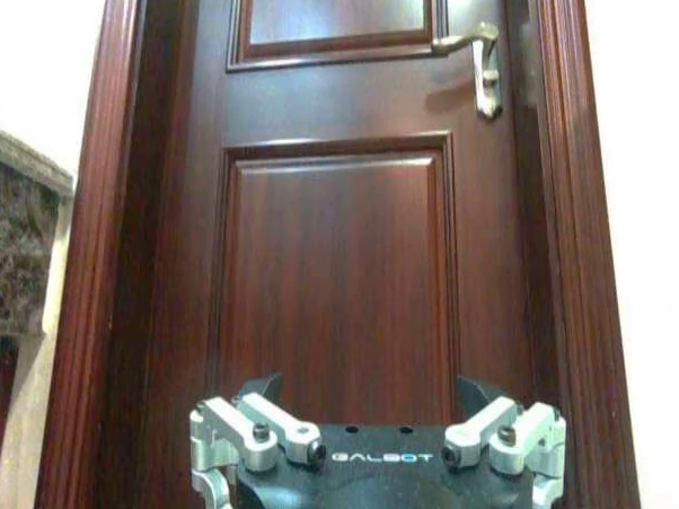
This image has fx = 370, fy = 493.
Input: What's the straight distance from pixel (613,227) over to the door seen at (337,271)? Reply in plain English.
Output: Between pixel (613,227) and the door seen at (337,271), the distance is 0.424 meters.
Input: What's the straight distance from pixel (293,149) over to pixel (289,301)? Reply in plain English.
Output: Between pixel (293,149) and pixel (289,301), the distance is 0.220 meters.
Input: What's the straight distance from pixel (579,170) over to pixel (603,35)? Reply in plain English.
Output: Between pixel (579,170) and pixel (603,35), the distance is 0.186 meters.
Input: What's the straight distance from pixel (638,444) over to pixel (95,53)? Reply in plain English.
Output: Between pixel (638,444) and pixel (95,53), the distance is 0.966 meters.
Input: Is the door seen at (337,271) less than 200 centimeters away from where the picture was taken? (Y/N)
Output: Y.
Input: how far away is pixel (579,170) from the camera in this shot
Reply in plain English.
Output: Pixel (579,170) is at a depth of 0.516 meters.
